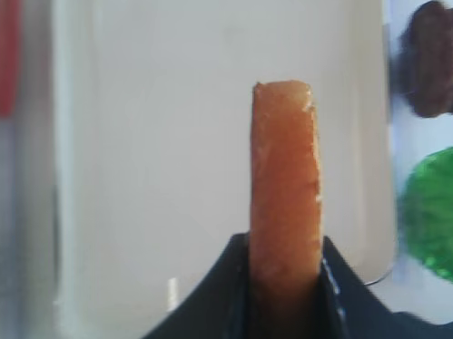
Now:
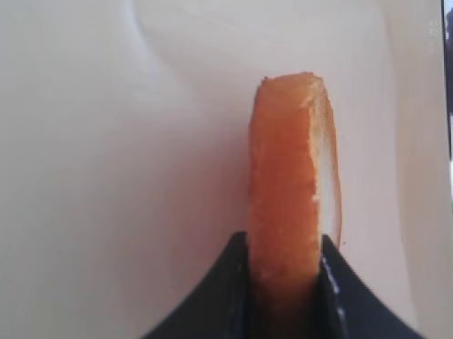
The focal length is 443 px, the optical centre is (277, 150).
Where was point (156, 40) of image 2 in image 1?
[228, 54]
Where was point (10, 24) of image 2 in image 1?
[175, 49]
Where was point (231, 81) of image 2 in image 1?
[261, 72]
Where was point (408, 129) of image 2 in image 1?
[362, 100]
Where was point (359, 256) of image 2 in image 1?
[333, 165]
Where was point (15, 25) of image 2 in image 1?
[177, 50]
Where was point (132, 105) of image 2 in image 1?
[218, 81]
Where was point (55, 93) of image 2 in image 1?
[190, 75]
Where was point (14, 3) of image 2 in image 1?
[176, 41]
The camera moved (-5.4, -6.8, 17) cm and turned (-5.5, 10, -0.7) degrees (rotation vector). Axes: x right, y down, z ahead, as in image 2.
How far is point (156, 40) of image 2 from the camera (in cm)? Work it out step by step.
In image 1: (228, 54)
Lens distortion: small
With the camera's turn undone = (228, 54) rotated by (5.5, -10, 0.7) degrees = (146, 3)
Parallax in y = 3 - 40 = -37 px
Pixels from centre = 3 - 150 = -147 px
Depth = (focal length * move down - pixels from centre * move ahead) / parallax = (443 * (-6.8) - (-147) * 17) / (-37) = (-3012.4 - (-2499)) / (-37) = -513.4 / (-37) = 13.9 cm
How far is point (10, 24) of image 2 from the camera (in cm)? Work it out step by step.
In image 1: (175, 49)
Lens distortion: small
With the camera's turn undone = (175, 49) rotated by (5.5, -10, 0.7) degrees = (87, -6)
Parallax in x = 87 - 10 = 77 px
Pixels from centre = 87 - 277 = -190 px
Depth = (focal length * move right - pixels from centre * move ahead) / parallax = (443 * (-5.4) - (-190) * 17) / 77 = (-2392.2 - (-3230)) / 77 = 837.8 / 77 = 10.9 cm
